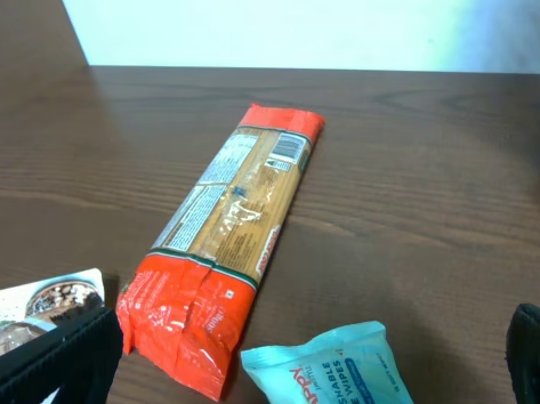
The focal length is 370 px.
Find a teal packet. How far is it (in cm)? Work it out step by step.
Location: (337, 370)
Edge pixels: (243, 366), (394, 362)
Size in the image = sqrt((394 - 243)**2 + (366 - 362)**2) = 151 px
Physical size ~ 7.9 cm
Distance from the camera = focal length * physical size / size in the image = 370 * 7.9 / 151 = 19.4 cm
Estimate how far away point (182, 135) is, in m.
0.450
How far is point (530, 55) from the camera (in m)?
0.507
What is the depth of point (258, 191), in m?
0.318
